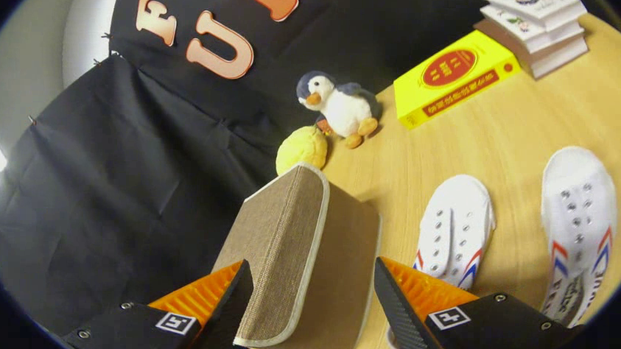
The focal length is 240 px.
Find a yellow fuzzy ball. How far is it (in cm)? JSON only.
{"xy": [304, 146], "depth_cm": 63.9}
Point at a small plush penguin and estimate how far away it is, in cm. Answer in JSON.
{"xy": [347, 104], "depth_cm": 55.6}
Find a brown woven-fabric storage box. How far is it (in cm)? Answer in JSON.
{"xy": [304, 235], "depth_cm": 27.2}
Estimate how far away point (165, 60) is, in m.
0.92
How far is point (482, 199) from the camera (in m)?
0.21
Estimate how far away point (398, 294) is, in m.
0.10
